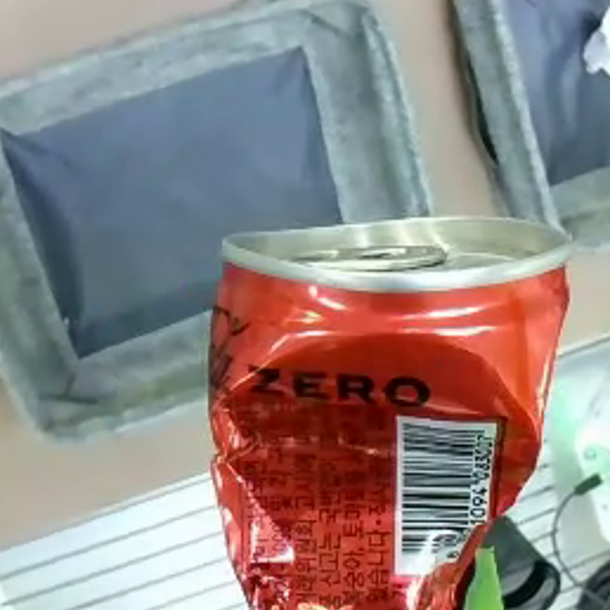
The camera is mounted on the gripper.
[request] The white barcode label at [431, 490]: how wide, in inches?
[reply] 0.5 inches
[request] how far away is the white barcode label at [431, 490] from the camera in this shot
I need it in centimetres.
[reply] 11.4 centimetres
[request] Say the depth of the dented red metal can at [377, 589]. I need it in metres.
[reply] 0.117 metres
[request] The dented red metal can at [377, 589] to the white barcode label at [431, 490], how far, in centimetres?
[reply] 1.6 centimetres
